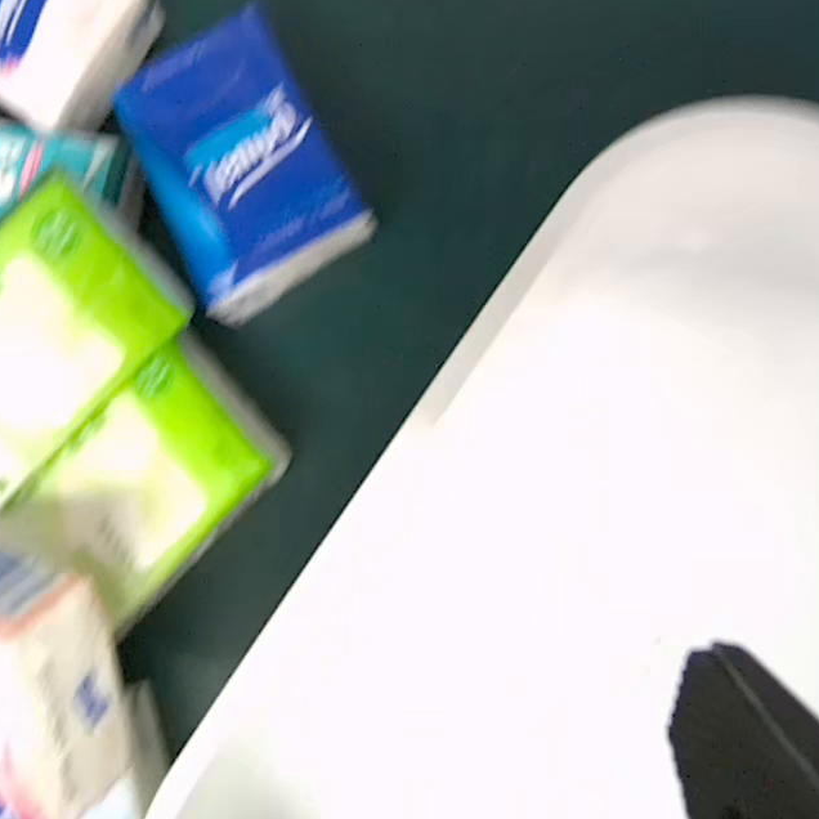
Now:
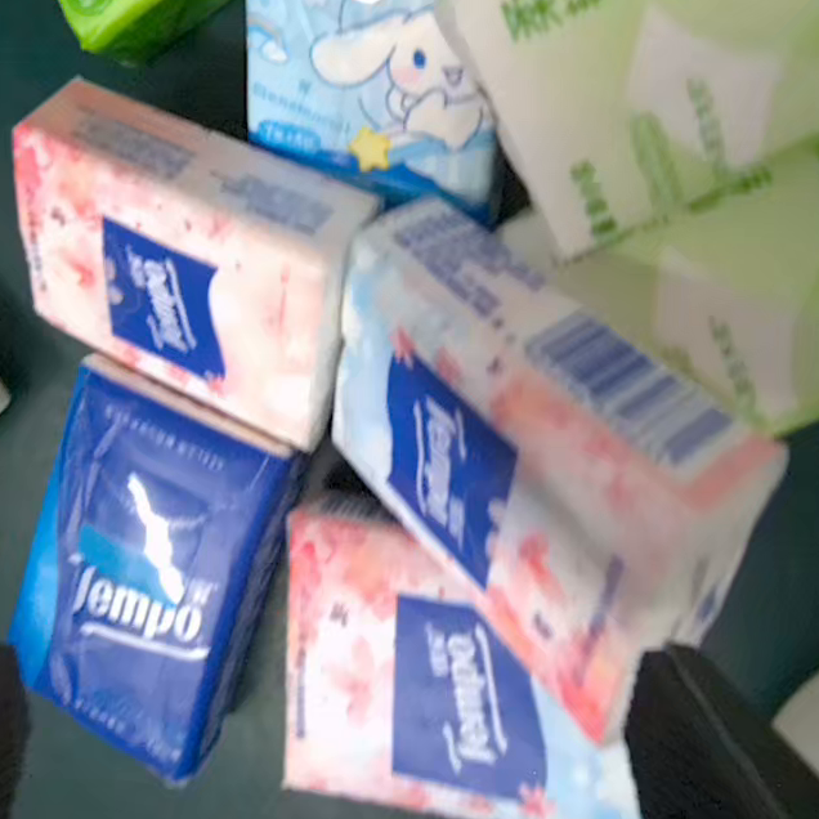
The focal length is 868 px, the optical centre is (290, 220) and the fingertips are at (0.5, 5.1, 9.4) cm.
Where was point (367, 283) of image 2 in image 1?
out of view
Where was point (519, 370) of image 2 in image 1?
out of view
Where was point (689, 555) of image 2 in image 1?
[33, 666]
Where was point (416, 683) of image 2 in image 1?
out of view
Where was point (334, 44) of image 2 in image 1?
out of view
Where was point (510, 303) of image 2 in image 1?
out of view
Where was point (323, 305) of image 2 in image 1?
out of view
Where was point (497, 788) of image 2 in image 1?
out of view
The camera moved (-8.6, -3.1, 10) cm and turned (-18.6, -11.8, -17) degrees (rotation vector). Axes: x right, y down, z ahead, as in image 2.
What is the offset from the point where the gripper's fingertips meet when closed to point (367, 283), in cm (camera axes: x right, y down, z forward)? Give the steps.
Same point in image 1: out of view, so can't triangulate
Depth ≈ 15.9 cm
Right of the camera = (x - centre x) × depth / focal length = (367 - 290) × 15.9 / 868 = 1.4 cm
Down from the camera = (y - centre y) × depth / focal length = (283 - 220) × 15.9 / 868 = 1.2 cm
Offset = (right, down, depth) - fingertips = (1.4, 1.2, 15.9) - (0.5, 5.1, 9.4) = (0.9, -3.9, 6.5) cm
Between the fingers? no
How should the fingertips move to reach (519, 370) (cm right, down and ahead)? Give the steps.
Same point in image 1: out of view, so can't triangulate
Depth ≈ 13.7 cm
Right of the camera ≈ 3.6 cm
Down from the camera ≈ 2.2 cm
Offset = (right, down, depth) - fingertips = (3.6, 2.2, 13.7) - (0.5, 5.1, 9.4) = (3.1, -2.9, 4.3) cm
Between the fingers? no
